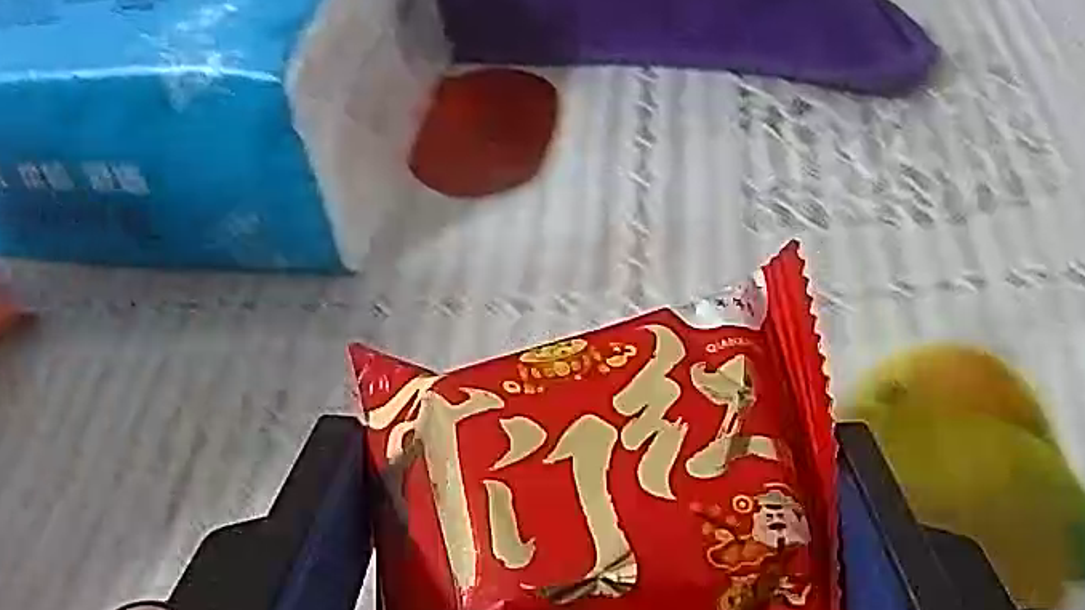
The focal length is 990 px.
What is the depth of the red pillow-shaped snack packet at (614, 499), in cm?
10.8
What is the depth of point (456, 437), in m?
0.10
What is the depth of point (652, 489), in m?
0.10
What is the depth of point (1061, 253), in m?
0.20
